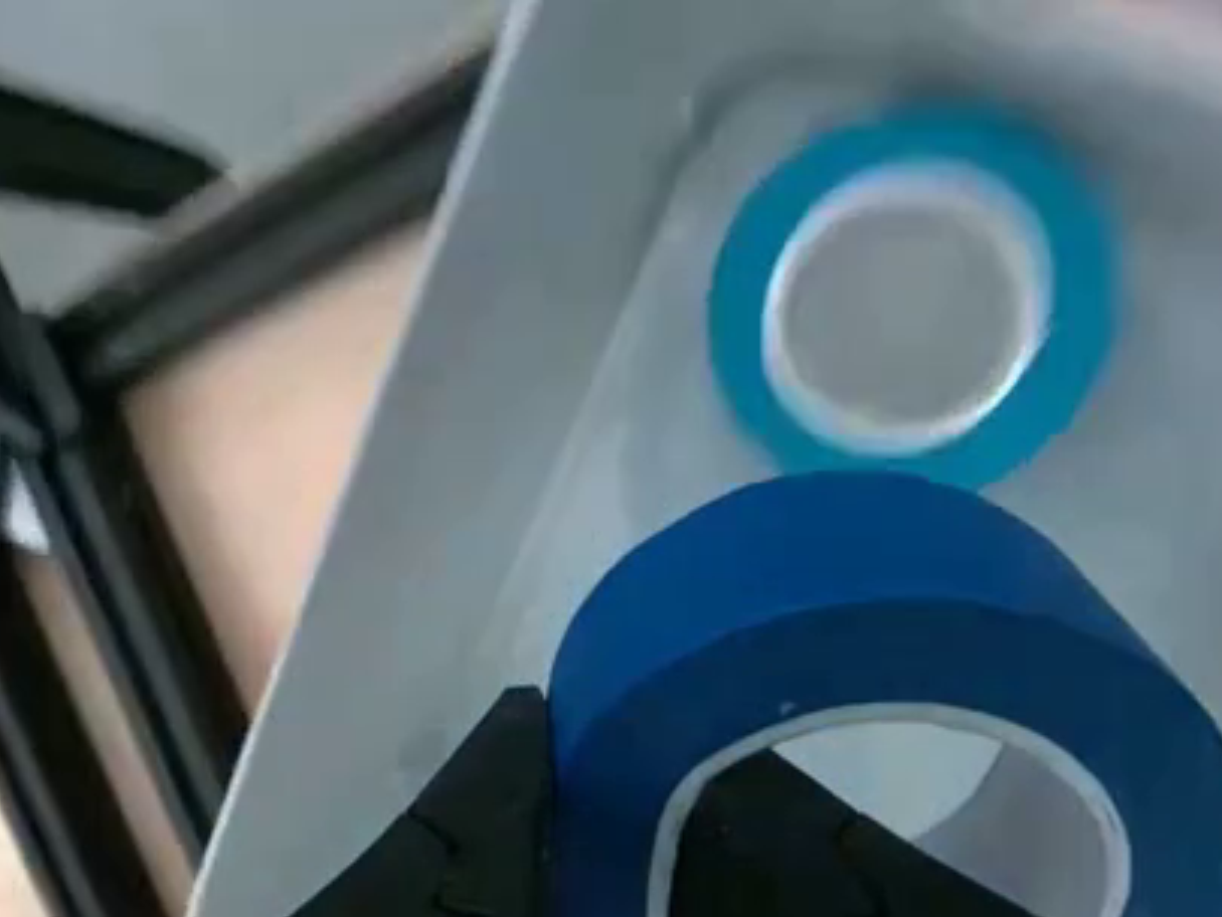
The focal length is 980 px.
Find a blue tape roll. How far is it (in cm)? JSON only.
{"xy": [933, 134], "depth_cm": 15.1}
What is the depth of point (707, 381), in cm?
18.8
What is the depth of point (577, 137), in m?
0.141
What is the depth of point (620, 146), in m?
0.155
